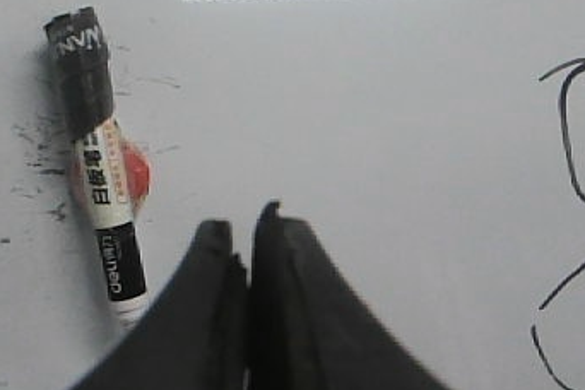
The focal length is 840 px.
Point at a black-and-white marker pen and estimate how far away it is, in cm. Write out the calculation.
Location: (76, 40)
Endpoints: (80, 173), (124, 163)
Apparent span = √((124 - 80)² + (173 - 163)²) = 45 px
Actual span ≈ 1.6 cm
Depth = focal length · actual span / apparent span = 840 · 1.6 / 45 = 29.9 cm
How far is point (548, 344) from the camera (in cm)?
36.8
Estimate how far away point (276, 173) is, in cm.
34.6
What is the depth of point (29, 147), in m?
0.331
